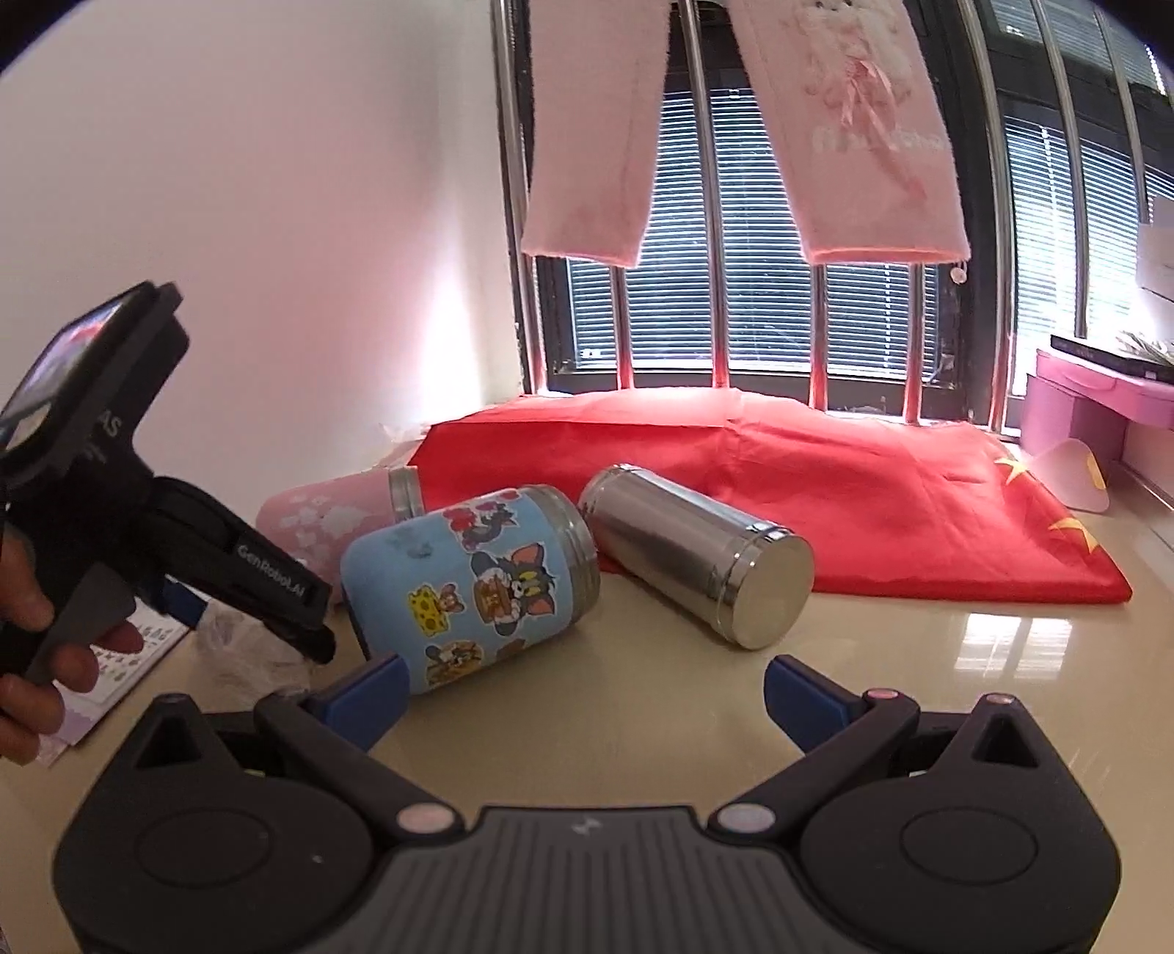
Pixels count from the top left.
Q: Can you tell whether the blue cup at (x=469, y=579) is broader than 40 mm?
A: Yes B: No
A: A: Yes
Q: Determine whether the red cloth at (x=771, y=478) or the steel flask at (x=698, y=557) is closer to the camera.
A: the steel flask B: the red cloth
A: A: the steel flask
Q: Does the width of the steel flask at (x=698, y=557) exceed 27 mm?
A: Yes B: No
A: A: Yes
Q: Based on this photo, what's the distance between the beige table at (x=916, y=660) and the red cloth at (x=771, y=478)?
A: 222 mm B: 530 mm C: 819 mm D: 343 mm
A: A: 222 mm
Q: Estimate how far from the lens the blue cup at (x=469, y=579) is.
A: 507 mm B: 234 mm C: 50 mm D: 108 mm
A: B: 234 mm
